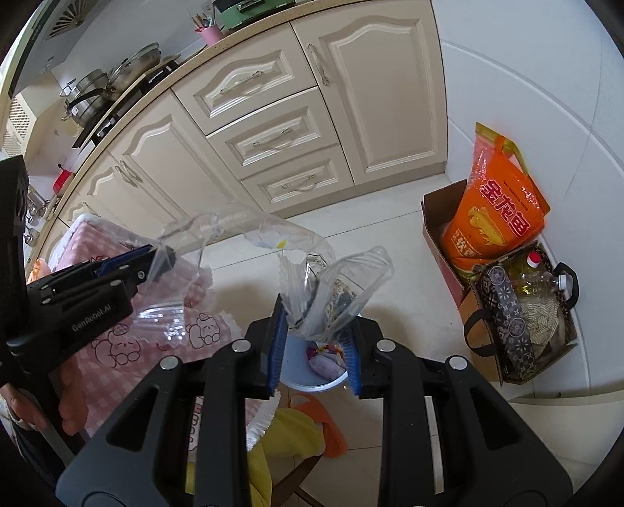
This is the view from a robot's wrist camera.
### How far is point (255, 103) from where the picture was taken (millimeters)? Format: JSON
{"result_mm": 636}

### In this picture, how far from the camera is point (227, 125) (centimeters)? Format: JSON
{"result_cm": 68.3}

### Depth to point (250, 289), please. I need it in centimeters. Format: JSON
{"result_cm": 97.5}

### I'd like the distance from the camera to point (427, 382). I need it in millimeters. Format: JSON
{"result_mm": 62}

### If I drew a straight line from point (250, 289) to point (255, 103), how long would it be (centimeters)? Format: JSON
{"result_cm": 71.4}

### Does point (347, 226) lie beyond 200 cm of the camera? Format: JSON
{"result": false}

